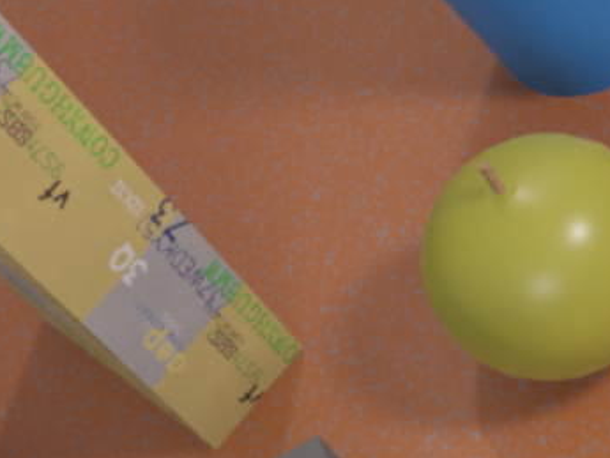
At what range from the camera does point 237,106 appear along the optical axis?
55.3 cm

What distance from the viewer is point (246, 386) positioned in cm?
46.8

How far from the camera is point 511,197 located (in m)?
0.397

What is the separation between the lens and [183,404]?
45.6cm

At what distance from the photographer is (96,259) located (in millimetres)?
421

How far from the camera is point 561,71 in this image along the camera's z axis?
0.473 metres
